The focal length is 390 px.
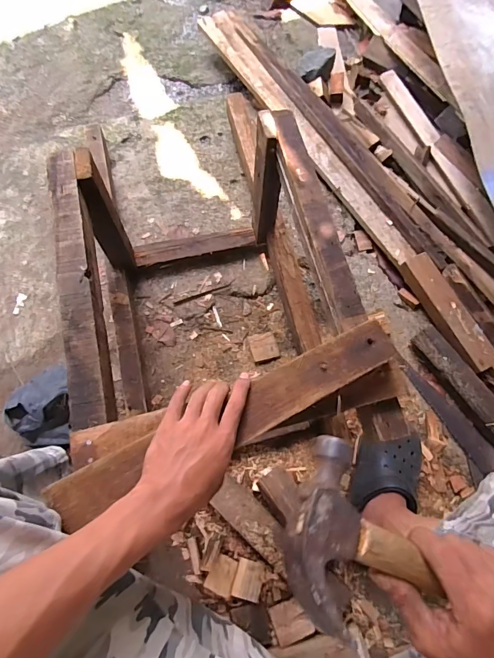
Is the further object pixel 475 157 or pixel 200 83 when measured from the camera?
pixel 200 83

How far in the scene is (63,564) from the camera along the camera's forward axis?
294 millimetres

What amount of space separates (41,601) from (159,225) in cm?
83.5

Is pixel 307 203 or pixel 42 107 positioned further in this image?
pixel 42 107

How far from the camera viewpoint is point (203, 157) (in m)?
1.051

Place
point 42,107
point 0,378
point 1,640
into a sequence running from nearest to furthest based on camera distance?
point 1,640 < point 0,378 < point 42,107

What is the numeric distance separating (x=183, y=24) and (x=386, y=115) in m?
0.705

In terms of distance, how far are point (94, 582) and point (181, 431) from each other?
0.146 m

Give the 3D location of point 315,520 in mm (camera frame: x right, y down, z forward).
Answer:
(47, 133, 271)

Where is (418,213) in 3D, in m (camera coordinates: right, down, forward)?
(0.414, -0.277, 0.941)

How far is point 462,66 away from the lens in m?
0.939

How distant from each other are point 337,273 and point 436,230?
19.80 inches

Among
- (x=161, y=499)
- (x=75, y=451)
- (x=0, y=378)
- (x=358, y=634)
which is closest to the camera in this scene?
(x=161, y=499)

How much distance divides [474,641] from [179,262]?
0.808 m

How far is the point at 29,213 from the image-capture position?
979 mm

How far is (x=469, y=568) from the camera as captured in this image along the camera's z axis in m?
0.290

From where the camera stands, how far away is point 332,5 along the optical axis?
1.237 m

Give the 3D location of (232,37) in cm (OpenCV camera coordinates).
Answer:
(-4.1, -82.4, 110.2)

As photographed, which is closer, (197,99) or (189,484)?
(189,484)

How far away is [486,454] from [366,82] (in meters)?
1.037

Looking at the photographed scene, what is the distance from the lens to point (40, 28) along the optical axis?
1.200 meters

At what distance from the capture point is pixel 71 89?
114.2 centimetres

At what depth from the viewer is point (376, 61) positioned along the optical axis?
114.6cm
